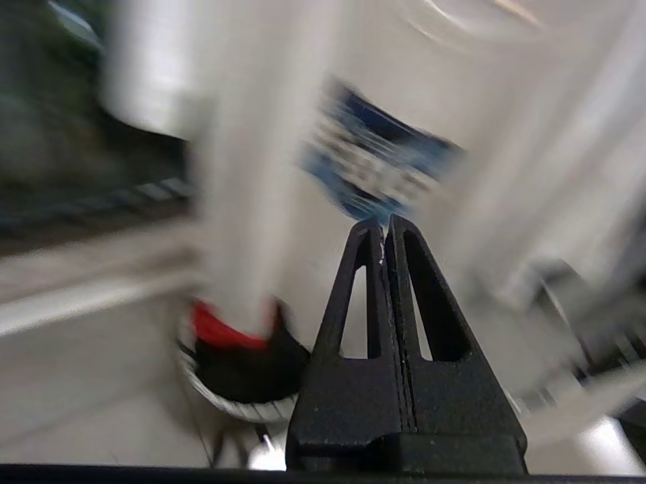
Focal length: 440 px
Measure how far the garment at <519, 134> and point <488, 95> are from each other.
Roughly 4.8 cm.
What is the distance between point <425, 190> and point <435, 155>, measured point to point?
Roughly 4.3 cm.
Is point <435, 155> farther from the camera than point <488, 95>?
Yes.
Is point <356, 145> further away from the camera than the garment at <519, 134>?
Yes.
Which of point <537, 76> and point <485, 173> is at the front, depth-wise?
Point <537, 76>.
